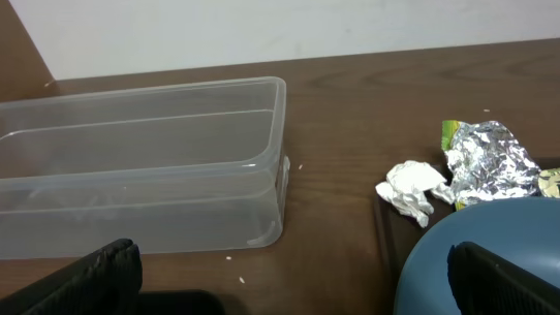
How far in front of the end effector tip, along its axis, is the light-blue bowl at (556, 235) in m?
0.101 m
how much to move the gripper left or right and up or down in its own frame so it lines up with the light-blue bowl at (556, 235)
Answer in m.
right by 0.175 m and down by 0.081 m
